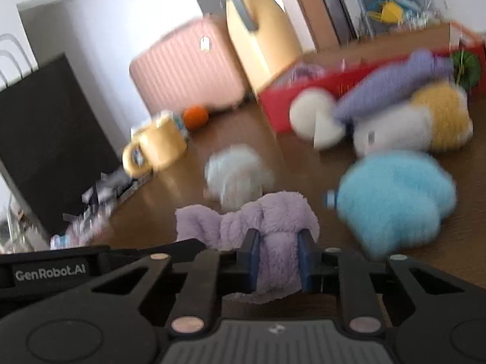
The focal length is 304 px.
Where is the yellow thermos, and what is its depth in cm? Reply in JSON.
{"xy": [261, 31], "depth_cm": 58.6}
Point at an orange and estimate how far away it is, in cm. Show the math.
Location: (195, 117)
Edges: (184, 122), (209, 112)
Span in the image = sqrt((209 - 184)^2 + (122 - 112)^2) = 27 px
Actual span ≈ 6.5 cm
Distance = focal length * actual span / span in the image = 304 * 6.5 / 27 = 73.2 cm
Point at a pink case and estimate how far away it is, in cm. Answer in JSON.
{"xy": [188, 67], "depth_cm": 70.6}
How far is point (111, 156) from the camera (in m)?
0.636
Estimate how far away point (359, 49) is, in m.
0.560
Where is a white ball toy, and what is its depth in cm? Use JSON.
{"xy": [314, 120], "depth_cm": 37.8}
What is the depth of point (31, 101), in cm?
46.4
